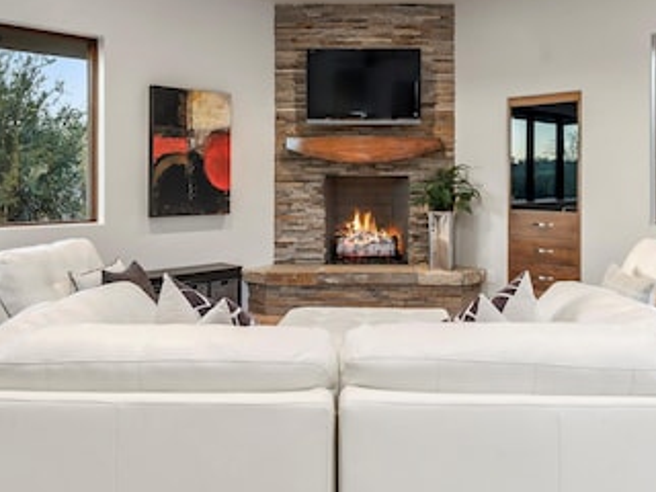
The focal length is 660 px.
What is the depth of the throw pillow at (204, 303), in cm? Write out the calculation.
Edge pixels: (158, 287), (252, 325)
Real size ~ 33.0 cm
Apparent size = sqrt((252 - 158)**2 + (325 - 287)**2) = 101 px
Depth = focal length * real size / apparent size = 660 * 33.0 / 101 = 215.6 cm
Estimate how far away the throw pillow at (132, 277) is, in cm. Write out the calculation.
Edge pixels: (101, 272), (157, 291)
Real size ~ 28.1 cm
Apparent size = sqrt((157 - 101)**2 + (291 - 272)**2) = 59 px
Depth = focal length * real size / apparent size = 660 * 28.1 / 59 = 314.3 cm
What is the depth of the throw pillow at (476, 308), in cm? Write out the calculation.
Edge pixels: (454, 318), (504, 318)
Real size ~ 15.8 cm
Apparent size = 504 - 454 = 50 px
Depth = focal length * real size / apparent size = 660 * 15.8 / 50 = 208.6 cm
